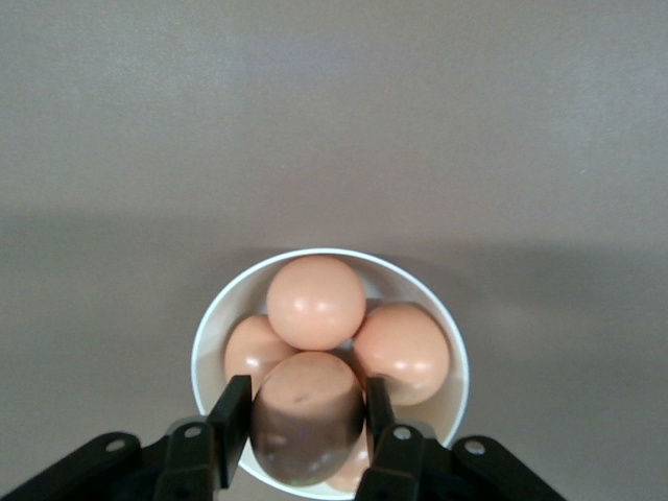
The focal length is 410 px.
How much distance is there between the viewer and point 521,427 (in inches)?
8.77

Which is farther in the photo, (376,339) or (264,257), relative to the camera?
(264,257)

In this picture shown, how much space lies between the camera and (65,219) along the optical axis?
8.38 inches

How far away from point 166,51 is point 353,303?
149 millimetres

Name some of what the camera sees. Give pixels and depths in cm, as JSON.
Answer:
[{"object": "bowl", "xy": [209, 333], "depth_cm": 17.8}, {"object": "egg", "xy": [307, 413], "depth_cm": 13.4}]

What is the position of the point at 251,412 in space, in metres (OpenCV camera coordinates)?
(-0.031, 0.058, 0.145)

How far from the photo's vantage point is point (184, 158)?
202 mm

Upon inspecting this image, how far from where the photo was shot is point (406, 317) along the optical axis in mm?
171

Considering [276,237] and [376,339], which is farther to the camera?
[276,237]

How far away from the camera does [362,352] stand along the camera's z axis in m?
0.172

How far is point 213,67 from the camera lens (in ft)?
0.630

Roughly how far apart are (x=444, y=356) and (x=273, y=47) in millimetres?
159

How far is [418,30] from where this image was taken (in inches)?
7.22

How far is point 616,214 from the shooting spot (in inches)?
7.68

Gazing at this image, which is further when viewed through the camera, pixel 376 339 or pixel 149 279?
pixel 149 279

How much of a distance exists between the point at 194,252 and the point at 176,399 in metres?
0.089

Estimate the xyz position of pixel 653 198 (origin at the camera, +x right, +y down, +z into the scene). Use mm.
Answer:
(153, -26, 193)

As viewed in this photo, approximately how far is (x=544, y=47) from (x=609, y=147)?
0.184ft
